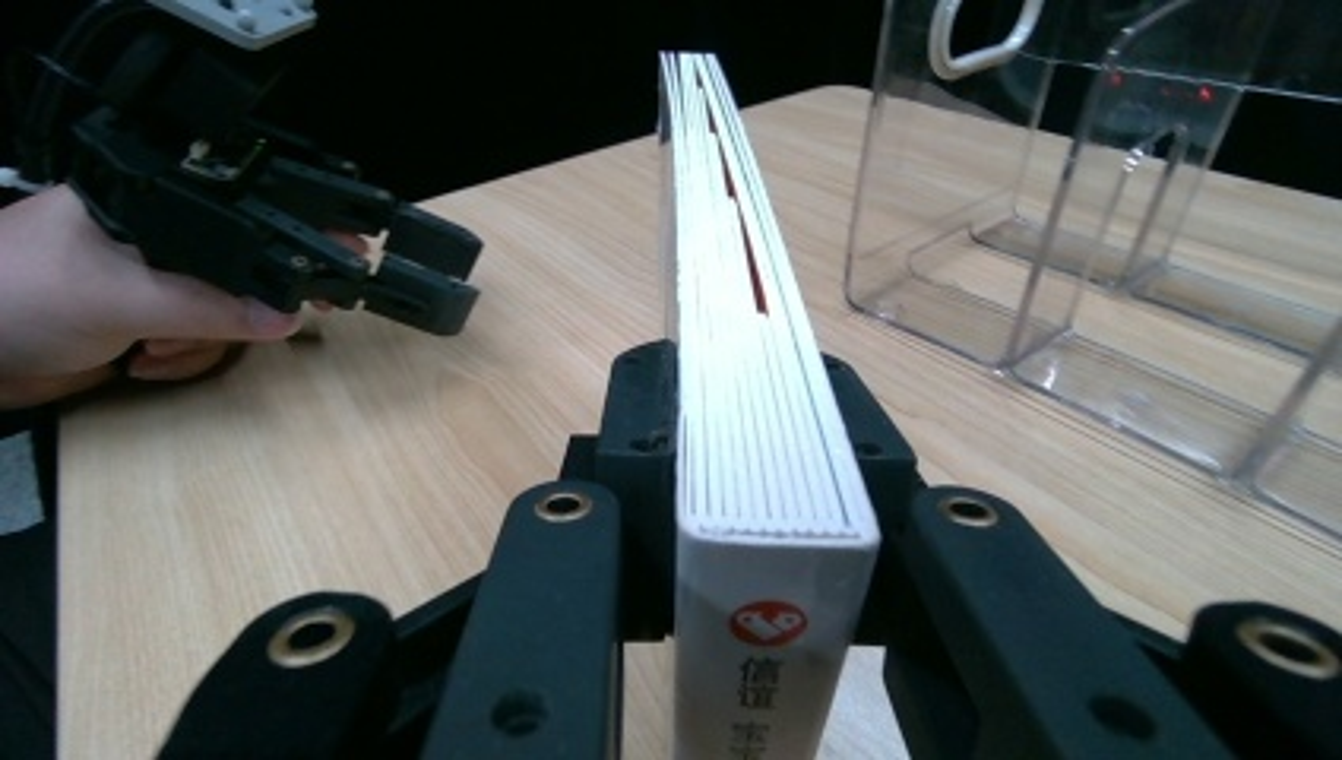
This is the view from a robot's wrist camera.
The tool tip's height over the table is 97 mm.
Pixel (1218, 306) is 0 mm above the table.
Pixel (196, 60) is 128 mm above the table.
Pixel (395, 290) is 43 mm above the table.
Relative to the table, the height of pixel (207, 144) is 101 mm.
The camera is 170 mm above the table.
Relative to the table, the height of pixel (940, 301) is 0 mm.
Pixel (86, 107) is 117 mm above the table.
